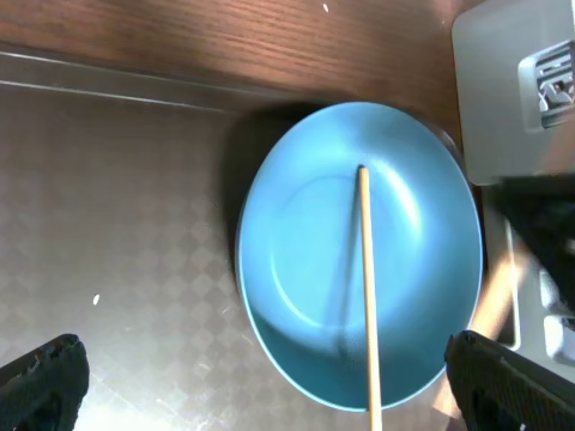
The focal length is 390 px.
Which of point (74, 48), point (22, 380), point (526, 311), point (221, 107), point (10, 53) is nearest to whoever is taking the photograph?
point (22, 380)

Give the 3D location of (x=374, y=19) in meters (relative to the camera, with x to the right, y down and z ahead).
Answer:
(0.075, -0.171, 0.343)

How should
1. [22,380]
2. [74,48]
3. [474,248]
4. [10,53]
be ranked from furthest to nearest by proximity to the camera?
[474,248] → [74,48] → [10,53] → [22,380]

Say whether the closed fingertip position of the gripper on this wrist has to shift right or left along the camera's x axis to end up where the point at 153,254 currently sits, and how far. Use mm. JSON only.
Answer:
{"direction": "left", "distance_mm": 78}

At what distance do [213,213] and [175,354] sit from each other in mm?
94

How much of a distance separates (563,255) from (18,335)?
265 mm

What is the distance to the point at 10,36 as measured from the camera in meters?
0.212

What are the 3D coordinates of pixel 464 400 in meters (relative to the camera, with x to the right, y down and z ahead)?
(0.040, 0.042, 0.090)

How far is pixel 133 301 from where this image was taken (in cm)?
23.3

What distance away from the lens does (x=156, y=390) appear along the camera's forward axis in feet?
0.772

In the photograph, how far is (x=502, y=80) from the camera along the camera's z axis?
35.0 centimetres

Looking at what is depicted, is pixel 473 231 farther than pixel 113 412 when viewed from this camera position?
Yes

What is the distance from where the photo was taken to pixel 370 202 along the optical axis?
323 millimetres

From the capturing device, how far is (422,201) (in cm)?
32.5

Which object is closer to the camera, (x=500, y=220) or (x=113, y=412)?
(x=113, y=412)

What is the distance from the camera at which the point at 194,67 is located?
10.35 inches

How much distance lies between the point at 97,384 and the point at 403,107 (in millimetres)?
318

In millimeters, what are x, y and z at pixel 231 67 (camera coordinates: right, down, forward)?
(-40, -106, 276)

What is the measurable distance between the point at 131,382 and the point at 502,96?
0.370 m

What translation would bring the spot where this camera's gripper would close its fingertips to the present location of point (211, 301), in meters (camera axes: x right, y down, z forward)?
(-0.044, 0.023, 0.161)

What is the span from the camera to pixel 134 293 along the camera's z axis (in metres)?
0.234

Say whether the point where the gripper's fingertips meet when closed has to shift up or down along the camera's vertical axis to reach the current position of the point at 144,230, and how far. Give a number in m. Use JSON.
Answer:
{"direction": "up", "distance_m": 0.025}

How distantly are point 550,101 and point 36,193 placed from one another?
380 mm

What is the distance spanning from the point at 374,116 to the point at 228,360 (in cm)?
19.7

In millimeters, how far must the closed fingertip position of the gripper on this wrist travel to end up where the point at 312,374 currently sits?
181

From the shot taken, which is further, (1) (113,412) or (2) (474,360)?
(1) (113,412)

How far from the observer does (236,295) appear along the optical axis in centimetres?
26.5
